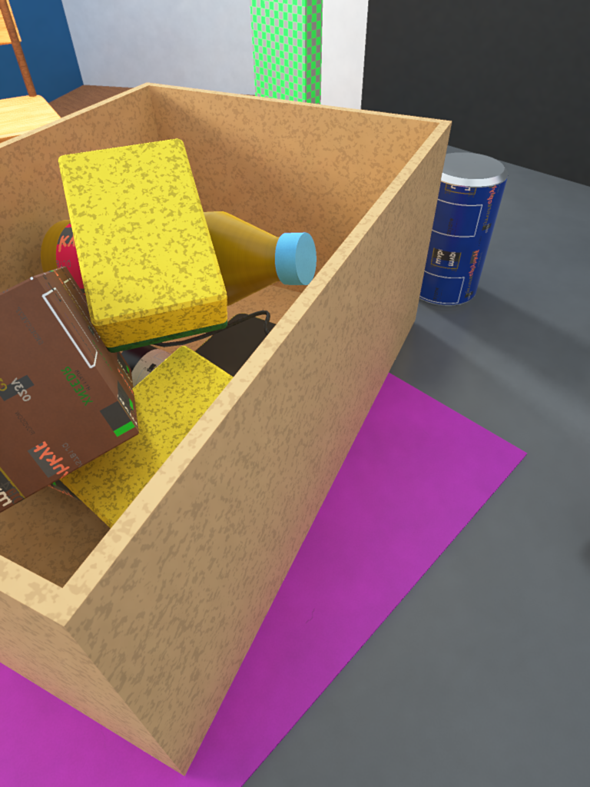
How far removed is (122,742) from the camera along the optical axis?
246 mm

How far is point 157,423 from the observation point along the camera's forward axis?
0.862 feet

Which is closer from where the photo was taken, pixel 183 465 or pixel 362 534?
pixel 183 465

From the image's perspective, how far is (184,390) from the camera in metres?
0.27

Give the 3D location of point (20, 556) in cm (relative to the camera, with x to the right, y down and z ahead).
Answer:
(-16.5, 9.8, 31.2)

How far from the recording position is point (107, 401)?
0.21m

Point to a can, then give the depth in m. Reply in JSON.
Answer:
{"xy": [462, 227], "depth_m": 0.438}

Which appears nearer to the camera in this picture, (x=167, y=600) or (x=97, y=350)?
(x=167, y=600)

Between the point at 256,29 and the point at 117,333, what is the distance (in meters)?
2.17

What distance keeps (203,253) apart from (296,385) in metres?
0.09

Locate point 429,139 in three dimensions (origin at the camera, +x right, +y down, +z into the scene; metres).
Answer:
(0.087, -0.164, 0.336)

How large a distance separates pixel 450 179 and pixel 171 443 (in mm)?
316

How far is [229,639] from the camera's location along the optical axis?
23.8 centimetres

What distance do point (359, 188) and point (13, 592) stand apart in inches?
14.92

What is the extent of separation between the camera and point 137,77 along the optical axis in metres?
3.61

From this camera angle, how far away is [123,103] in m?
0.42

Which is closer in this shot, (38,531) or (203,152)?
(38,531)

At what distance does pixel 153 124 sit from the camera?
45.5 cm
